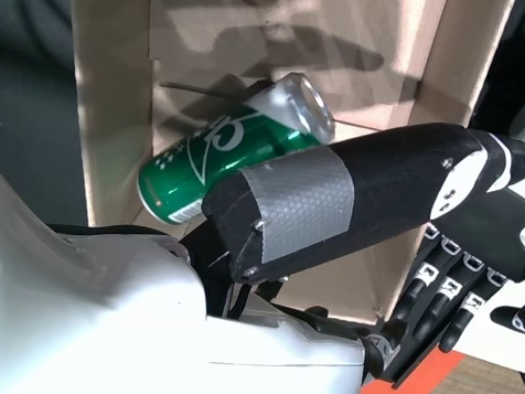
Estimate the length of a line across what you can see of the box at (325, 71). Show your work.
Physical size ≈ 19.6 cm
Opposite edges: (76, 71), (485, 71)
Size in pixels = 485 - 76 = 409 px
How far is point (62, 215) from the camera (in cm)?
36.3
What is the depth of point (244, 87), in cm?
29.5
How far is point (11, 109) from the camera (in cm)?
31.5
